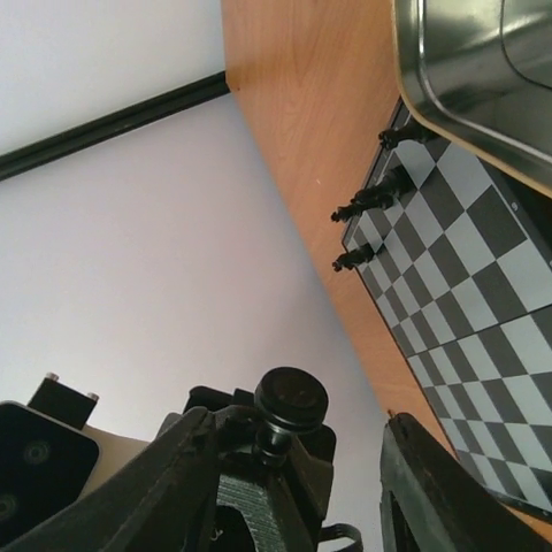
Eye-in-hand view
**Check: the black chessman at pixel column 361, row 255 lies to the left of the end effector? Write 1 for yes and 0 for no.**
0

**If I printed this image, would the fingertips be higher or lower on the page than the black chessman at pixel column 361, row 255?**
lower

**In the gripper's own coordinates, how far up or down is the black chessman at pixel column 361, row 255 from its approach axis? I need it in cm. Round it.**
11 down

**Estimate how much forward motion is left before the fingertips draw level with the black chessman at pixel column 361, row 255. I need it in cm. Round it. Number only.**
31

